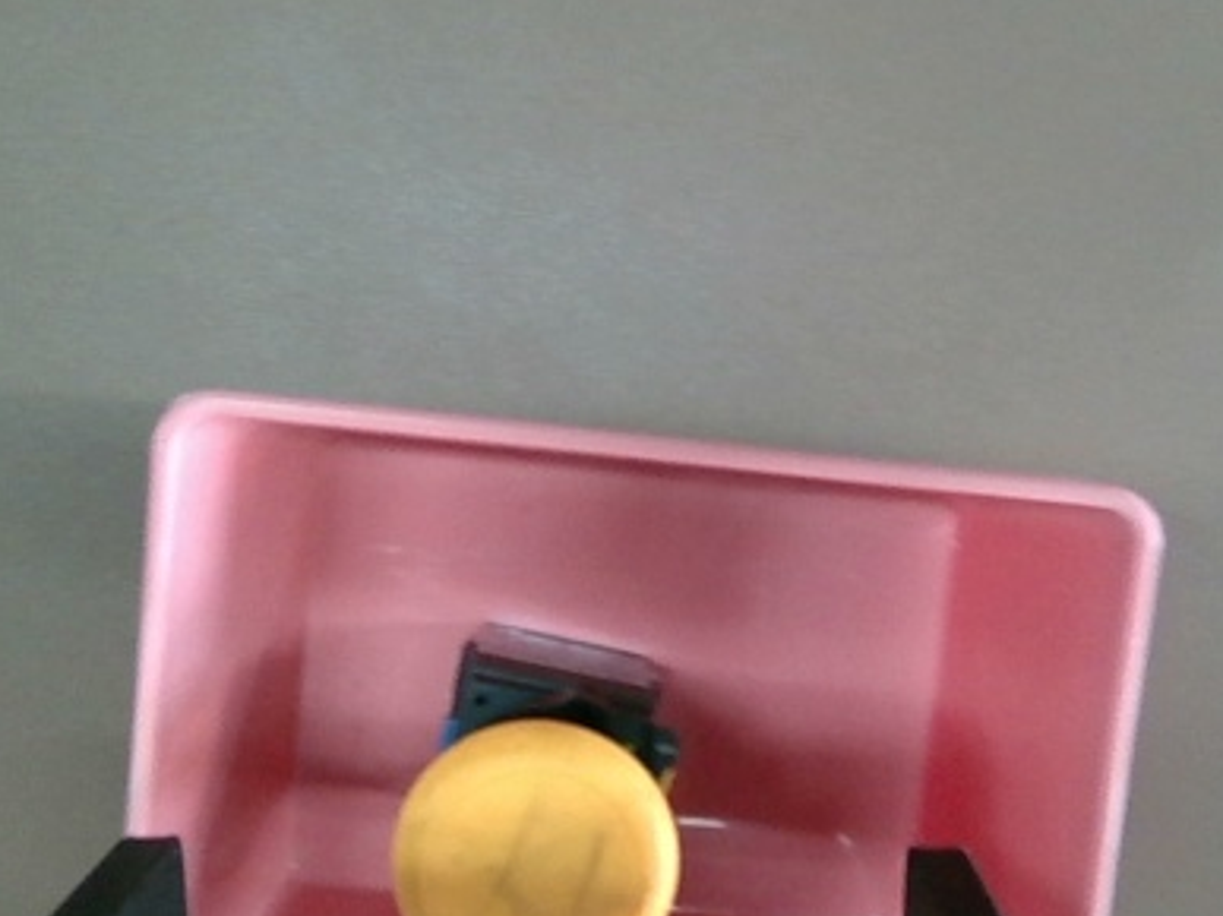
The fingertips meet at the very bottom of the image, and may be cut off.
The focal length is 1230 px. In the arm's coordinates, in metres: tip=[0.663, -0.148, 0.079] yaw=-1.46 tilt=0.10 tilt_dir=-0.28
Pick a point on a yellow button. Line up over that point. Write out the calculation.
Yellow button: pixel (538, 857)
Spot straight below the gripper: (556, 876)
Offset right in the image ≈ -0.003 m
Offset up in the image ≈ 0.003 m
Image right, in the arm's axes = (cos(yaw), sin(yaw)) = (cos(-1.46), sin(-1.46)) = (0.111, -0.994)
Image up, in the arm's axes = (-sin(yaw), cos(yaw)) = (0.994, 0.111)
Move = offset right × image right + offset up × image up = -0.003 × (0.111, -0.994) + 0.003 × (0.994, 0.111) = (0.003, 0.003) m
Target = tip + move = (0.663, -0.148) + (0.003, 0.003) = (0.666, -0.145) m
Length of the move = √(0.003² + 0.003²) = 0.004 m
Lined up before moving (within 0.02 m)? 0.004 < 0.02, so yes
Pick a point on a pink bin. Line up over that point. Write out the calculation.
Pink bin: pixel (633, 446)
Spot straight below the gripper: (556, 876)
Offset right in the image ≈ 0.011 m
Offset up in the image ≈ 0.057 m
Image right, in the arm's axes = (cos(yaw), sin(yaw)) = (cos(-1.46), sin(-1.46)) = (0.111, -0.994)
Image up, in the arm's axes = (-sin(yaw), cos(yaw)) = (0.994, 0.111)
Move = offset right × image right + offset up × image up = 0.011 × (0.111, -0.994) + 0.057 × (0.994, 0.111) = (0.058, -0.005) m
Target = tip + move = (0.663, -0.148) + (0.058, -0.005) = (0.721, -0.153) m
Length of the move = √(0.058² + (-0.005)²) = 0.058 m
Lined up before moving (within 0.02 m)? 0.058 ≥ 0.02, so no
